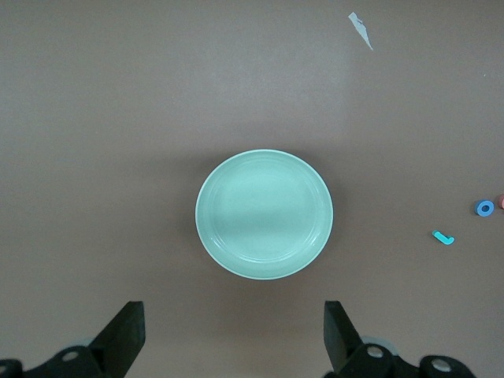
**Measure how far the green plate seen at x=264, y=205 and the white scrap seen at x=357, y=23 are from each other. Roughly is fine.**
276 mm

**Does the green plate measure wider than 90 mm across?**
yep

